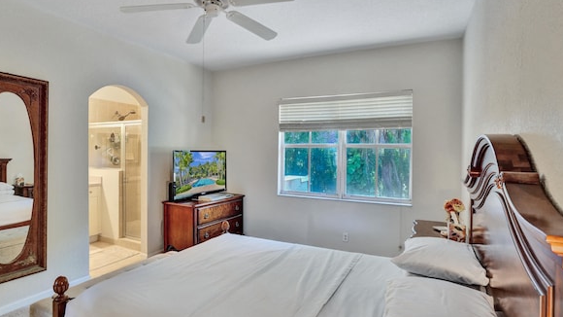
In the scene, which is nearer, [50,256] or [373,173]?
[50,256]

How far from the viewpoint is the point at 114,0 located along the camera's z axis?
8.72ft

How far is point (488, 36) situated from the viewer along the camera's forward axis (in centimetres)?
206

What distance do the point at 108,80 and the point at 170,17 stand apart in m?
1.11

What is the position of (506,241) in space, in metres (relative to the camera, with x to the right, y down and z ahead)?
(0.85, 0.31, 1.21)

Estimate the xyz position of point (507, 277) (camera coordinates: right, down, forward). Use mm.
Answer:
(838, 443, 1195)

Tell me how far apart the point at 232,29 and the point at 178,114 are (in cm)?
164

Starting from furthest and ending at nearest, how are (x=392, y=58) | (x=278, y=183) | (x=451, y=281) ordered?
(x=278, y=183)
(x=392, y=58)
(x=451, y=281)

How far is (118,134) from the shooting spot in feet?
15.8

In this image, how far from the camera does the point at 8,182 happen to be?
2.66 m

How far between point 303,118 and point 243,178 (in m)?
1.30

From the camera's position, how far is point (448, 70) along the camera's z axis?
3.61 metres

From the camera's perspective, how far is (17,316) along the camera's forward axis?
2576 millimetres

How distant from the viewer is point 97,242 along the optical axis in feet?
15.7

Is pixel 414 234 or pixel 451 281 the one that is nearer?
pixel 451 281

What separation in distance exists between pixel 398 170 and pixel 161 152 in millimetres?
3083

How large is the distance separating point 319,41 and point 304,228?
2.41 metres

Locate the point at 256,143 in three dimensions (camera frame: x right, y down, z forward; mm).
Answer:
(-372, -223, 4697)

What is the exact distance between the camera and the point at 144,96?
393 centimetres

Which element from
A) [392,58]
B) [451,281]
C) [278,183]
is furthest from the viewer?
[278,183]

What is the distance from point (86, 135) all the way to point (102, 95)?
1984 millimetres

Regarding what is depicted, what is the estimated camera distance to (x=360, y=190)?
4.13m
